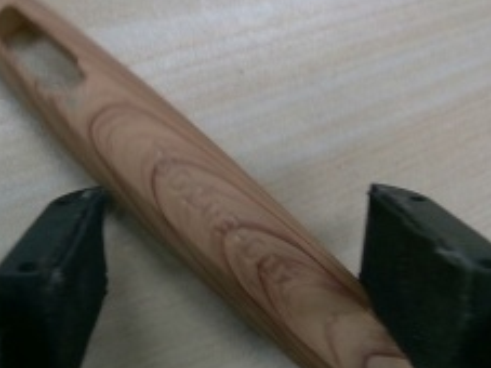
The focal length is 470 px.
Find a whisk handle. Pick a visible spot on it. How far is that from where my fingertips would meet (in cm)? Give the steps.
Where the fingertips would meet: pixel (237, 217), depth ≈ 11.4 cm
Whisk handle: pixel (193, 195), depth ≈ 9.6 cm
Forward = object depth - fingertip depth = 9.6 - 11.4 = -1.8 cm
Right of the fingertips ≈ -1.0 cm
Down from the fingertips ≈ -0.6 cm
Total distance = sqrt(forward^2 + right^2 + down^2) = sqrt((-1.8)^2 + (-1.0)^2 + (-0.6)^2) = 2.1 cm
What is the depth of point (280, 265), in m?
0.095
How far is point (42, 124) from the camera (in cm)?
11.2
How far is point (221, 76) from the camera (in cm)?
11.9
